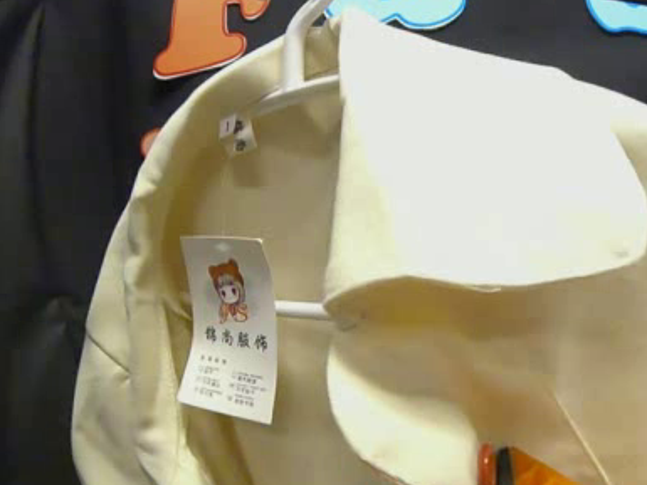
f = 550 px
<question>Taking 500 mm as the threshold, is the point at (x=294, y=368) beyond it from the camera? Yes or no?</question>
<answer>no</answer>
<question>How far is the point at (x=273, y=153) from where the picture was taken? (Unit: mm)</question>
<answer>251 mm</answer>
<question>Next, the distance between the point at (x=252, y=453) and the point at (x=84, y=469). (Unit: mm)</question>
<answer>162 mm</answer>
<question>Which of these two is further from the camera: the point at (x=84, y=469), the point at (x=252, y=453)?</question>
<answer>the point at (x=84, y=469)</answer>
